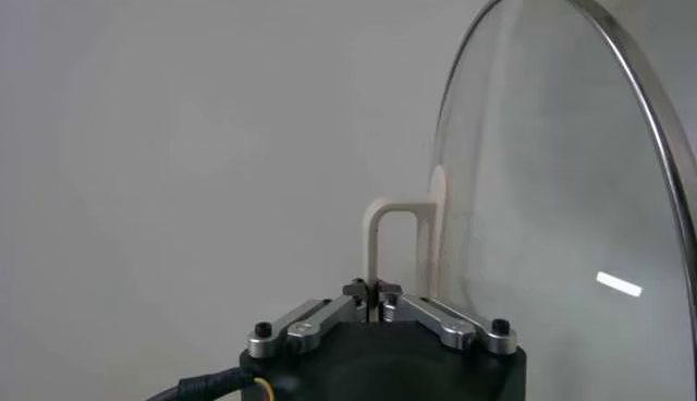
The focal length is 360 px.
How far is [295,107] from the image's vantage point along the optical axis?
561 mm

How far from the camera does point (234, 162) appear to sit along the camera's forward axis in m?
0.562

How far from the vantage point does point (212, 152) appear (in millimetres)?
559

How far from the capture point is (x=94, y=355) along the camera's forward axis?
22.99 inches

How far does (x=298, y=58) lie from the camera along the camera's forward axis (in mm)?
560

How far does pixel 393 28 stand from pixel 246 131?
0.280 meters

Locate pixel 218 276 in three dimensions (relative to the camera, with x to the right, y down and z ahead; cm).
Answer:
(-20.9, 11.2, 57.6)

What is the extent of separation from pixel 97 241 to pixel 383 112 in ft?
1.632

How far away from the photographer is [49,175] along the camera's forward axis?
0.551 meters

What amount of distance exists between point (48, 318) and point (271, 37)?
22.60 inches

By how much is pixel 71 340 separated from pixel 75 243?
0.161 metres

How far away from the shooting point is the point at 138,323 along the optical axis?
1.906ft

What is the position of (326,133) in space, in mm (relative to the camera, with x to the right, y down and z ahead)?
(-35, -114, 565)

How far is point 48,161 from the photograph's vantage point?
1.803 ft

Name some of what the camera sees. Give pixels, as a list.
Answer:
- cream lid handle (392, 235)
